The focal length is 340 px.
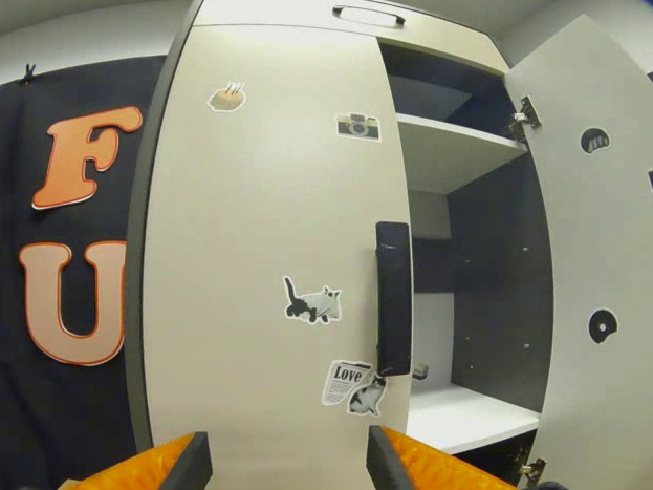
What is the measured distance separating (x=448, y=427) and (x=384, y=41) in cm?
63.0

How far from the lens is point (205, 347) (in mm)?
265

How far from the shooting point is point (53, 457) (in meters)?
0.487

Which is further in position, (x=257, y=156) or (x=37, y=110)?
(x=37, y=110)

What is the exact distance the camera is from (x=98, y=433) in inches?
21.53

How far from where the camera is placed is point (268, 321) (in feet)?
0.922

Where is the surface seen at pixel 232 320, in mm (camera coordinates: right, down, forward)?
(-81, 74, 275)

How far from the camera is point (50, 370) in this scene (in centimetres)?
53.9

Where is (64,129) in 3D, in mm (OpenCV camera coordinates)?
(-694, -392, 663)

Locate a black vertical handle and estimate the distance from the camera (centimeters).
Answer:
[393, 298], 26.8 centimeters

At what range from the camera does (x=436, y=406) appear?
0.478 metres

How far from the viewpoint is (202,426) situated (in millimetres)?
247

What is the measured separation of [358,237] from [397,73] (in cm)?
38.5

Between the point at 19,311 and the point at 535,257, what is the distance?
3.477 ft

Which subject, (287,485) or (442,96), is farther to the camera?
(442,96)

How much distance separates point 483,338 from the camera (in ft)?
1.781

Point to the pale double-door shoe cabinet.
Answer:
[350, 9]

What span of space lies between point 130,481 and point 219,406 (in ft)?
0.648
